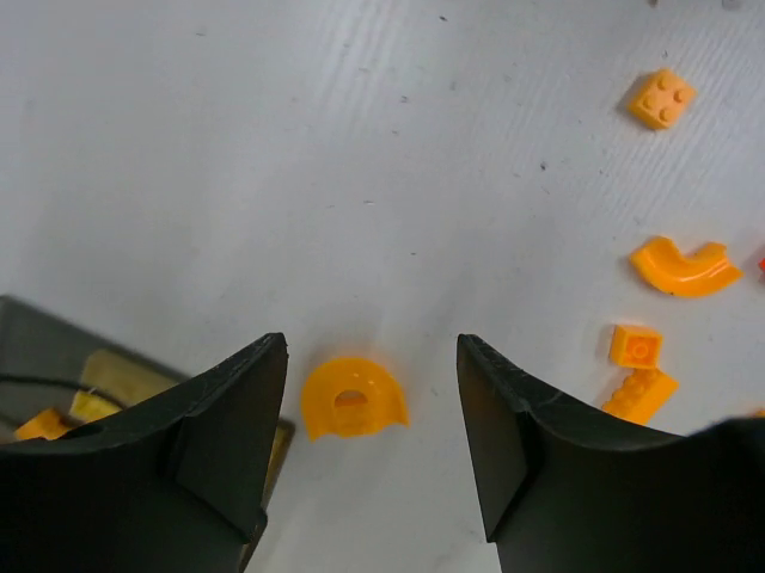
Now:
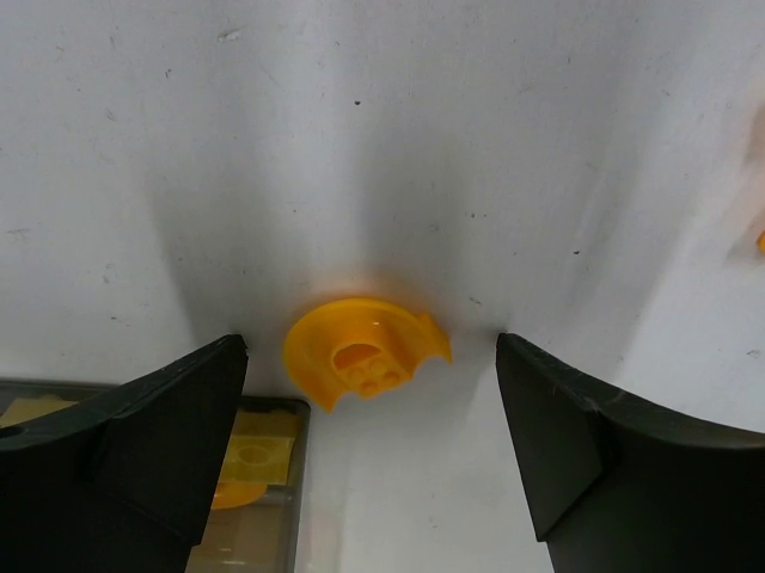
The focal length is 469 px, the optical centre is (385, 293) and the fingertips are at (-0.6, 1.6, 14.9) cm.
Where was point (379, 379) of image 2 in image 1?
[357, 424]
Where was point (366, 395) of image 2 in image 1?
[342, 436]
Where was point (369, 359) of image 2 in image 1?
[357, 406]
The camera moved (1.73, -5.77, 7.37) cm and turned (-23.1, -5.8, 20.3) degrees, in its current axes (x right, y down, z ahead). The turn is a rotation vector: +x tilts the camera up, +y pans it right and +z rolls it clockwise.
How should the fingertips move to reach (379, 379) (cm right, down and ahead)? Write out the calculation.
Same point in image 1: (357, 424)
Lens distortion: small
Without the rotation = (357, 424) rotated by (23.1, 5.8, -20.3) degrees = (417, 228)
Parallax in y = 228 - 379 = -151 px
Pixels from centre = 228 - 293 = -65 px
Depth = (focal length * move down - pixels from centre * move ahead) / parallax = (469 * (-5.77) - (-65) * 7.37) / (-151) = (-2706.13 - (-479.05)) / (-151) = -2227.08 / (-151) = 14.7 cm
Right of the camera = (x - centre x) * depth / focal length = (379 - 385) * 14.7 / 469 = -0.2 cm
Down from the camera = (y - centre y) * depth / focal length = (379 - 293) * 14.7 / 469 = 2.7 cm
Offset = (right, down, depth) - fingertips = (-0.2, 2.7, 14.7) - (-0.6, 1.6, 14.9) = (0.4, 1.1, -0.2) cm
If I closed now, would that point be between the fingertips? yes
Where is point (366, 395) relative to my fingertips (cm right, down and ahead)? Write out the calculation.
Same point in image 1: (342, 436)
Lens distortion: small
Without the rotation = (342, 436) rotated by (23.1, 5.8, -20.3) degrees = (407, 244)
Parallax in y = 244 - 395 = -151 px
Pixels from centre = 244 - 293 = -49 px
Depth = (focal length * move down - pixels from centre * move ahead) / parallax = (469 * (-5.77) - (-49) * 7.37) / (-151) = (-2706.13 - (-361.13)) / (-151) = -2345 / (-151) = 15.5 cm
Right of the camera = (x - centre x) * depth / focal length = (366 - 385) * 15.5 / 469 = -0.6 cm
Down from the camera = (y - centre y) * depth / focal length = (395 - 293) * 15.5 / 469 = 3.4 cm
Offset = (right, down, depth) - fingertips = (-0.6, 3.4, 15.5) - (-0.6, 1.6, 14.9) = (0.0, 1.8, 0.6) cm
If I closed now, would that point be between the fingertips? maybe
